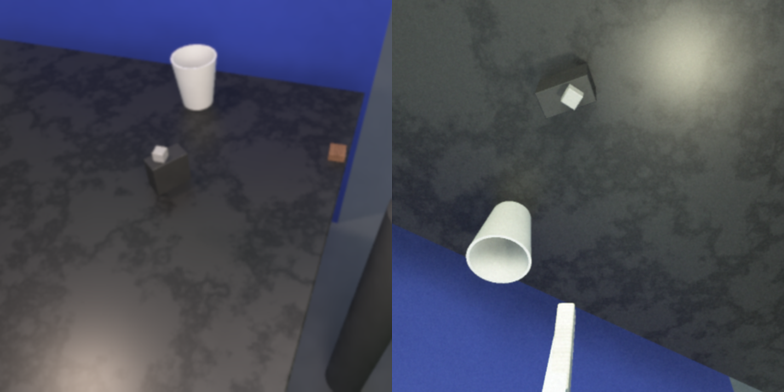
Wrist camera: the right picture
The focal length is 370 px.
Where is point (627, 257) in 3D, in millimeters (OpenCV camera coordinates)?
(66, 100, 607)

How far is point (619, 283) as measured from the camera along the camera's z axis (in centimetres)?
63.9

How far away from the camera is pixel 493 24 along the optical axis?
1.400 feet

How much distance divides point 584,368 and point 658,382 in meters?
0.233

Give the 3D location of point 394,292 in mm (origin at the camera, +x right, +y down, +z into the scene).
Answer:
(-351, 177, 700)

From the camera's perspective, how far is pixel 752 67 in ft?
1.471

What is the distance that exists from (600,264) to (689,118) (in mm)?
275

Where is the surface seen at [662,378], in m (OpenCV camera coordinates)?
(0.194, 0.473, 0.947)

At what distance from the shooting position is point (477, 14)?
0.421 metres

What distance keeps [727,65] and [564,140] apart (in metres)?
0.223

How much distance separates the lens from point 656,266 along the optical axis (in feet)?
2.029

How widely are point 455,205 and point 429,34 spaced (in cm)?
22.8

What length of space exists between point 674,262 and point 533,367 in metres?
0.371

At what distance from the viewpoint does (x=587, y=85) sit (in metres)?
0.404

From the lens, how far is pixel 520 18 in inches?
16.65

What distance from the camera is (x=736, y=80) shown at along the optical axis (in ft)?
1.498

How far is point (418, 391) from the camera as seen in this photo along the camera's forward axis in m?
0.600

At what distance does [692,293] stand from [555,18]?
49.0 cm
